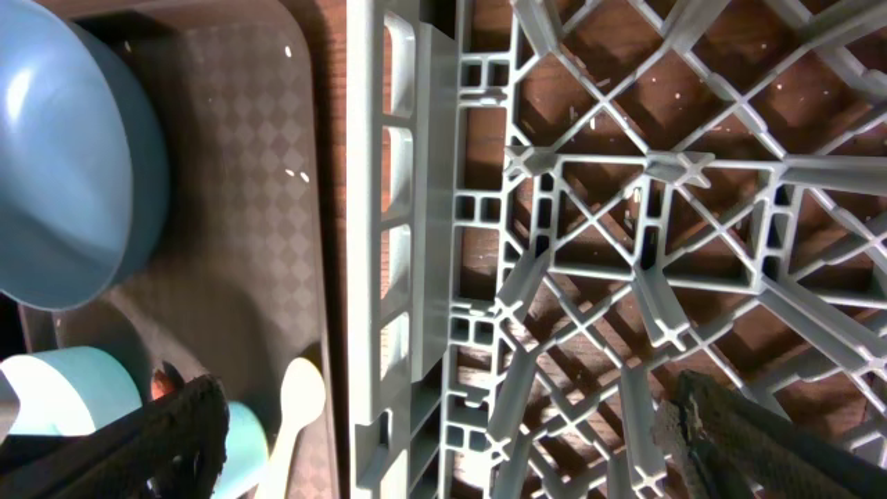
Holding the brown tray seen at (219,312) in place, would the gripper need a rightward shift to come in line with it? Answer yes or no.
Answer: No.
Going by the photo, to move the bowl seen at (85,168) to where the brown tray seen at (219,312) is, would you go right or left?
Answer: right
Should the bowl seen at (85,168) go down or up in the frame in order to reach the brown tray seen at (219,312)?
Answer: down
